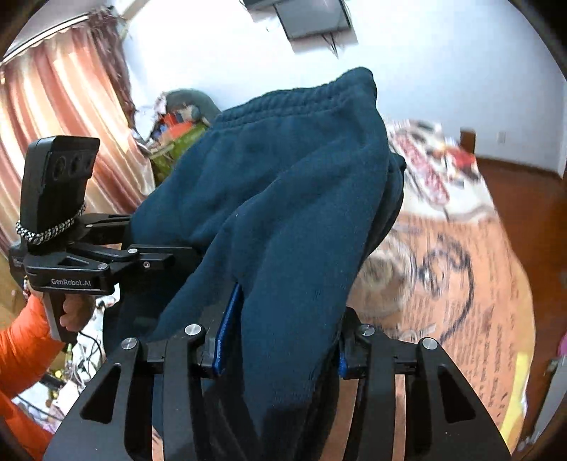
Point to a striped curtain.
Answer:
(53,124)

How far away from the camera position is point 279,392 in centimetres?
7.5

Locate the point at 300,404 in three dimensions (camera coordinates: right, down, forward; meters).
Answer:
(0.010, 0.071, 0.071)

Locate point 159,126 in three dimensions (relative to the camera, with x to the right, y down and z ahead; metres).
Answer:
(-0.961, -0.895, 1.437)

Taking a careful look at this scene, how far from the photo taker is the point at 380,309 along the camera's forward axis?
0.236 meters

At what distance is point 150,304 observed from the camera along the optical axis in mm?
138

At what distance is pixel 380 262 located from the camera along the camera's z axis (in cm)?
27.9

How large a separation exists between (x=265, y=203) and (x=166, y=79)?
2105mm

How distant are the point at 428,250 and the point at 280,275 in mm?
274

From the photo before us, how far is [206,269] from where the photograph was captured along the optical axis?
121 millimetres

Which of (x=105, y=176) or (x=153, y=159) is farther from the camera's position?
(x=153, y=159)

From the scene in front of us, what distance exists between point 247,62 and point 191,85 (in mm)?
558

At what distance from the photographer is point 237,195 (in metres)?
0.143

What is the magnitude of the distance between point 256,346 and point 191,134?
1.696 meters

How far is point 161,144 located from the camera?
1.394m

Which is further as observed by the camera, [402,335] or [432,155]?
[432,155]

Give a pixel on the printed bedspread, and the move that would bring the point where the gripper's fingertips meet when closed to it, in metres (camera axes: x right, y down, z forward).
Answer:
(461, 284), offset (0.245, 0.028, 0.081)

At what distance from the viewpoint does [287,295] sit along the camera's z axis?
90mm

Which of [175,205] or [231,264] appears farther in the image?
[175,205]
